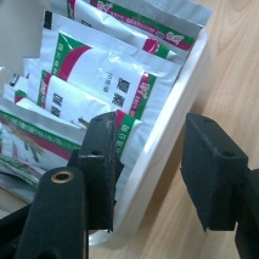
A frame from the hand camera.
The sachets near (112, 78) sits 5.7 in from the camera.
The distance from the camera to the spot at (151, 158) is 4.8 in.
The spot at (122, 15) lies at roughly 5.4 in from the camera.
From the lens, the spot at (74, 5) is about 5.7 in away.
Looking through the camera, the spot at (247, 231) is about 2.9 in away.
